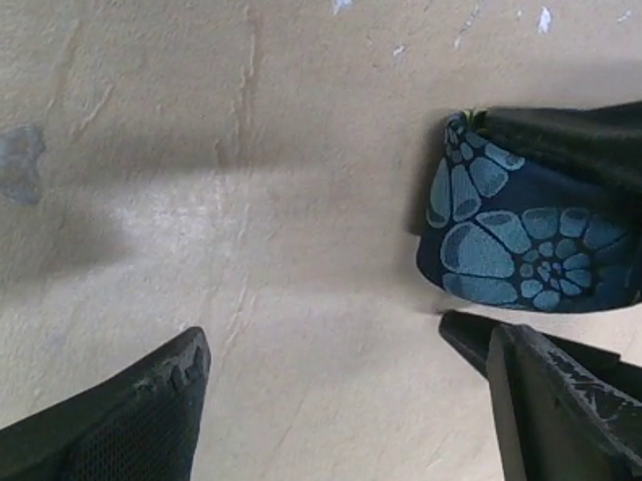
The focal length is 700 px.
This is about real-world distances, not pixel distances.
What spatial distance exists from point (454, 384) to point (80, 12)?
17.5cm

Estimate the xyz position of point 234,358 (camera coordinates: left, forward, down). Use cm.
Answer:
(2.3, 20.0, 3.3)

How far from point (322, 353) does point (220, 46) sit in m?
0.10

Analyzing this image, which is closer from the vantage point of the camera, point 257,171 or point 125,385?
point 125,385

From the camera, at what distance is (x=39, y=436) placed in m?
0.09

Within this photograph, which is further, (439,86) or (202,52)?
(439,86)

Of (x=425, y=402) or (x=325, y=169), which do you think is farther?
(x=425, y=402)

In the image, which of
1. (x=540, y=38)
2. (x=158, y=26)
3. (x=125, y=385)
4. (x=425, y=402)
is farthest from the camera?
(x=425, y=402)

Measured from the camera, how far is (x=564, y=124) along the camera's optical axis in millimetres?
183

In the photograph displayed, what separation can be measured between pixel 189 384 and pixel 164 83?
0.222ft

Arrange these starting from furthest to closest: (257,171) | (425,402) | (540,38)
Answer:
(425,402), (540,38), (257,171)

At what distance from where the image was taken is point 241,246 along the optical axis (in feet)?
0.61

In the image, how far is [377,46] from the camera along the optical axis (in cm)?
18.1

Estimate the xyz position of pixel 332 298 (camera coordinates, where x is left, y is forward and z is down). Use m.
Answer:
(-0.004, 0.208, 0.017)

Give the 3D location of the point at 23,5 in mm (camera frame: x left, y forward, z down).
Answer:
(57, 141, -46)

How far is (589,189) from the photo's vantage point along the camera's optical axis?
0.585 feet

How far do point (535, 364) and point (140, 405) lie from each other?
0.07 meters

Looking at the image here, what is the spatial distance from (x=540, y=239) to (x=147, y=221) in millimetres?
100

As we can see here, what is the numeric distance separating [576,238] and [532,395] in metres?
0.07

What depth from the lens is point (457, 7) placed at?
0.19 m

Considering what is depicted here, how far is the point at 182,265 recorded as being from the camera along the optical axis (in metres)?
0.18

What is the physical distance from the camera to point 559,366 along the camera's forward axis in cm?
11.6

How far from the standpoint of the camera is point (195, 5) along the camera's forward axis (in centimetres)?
15.6
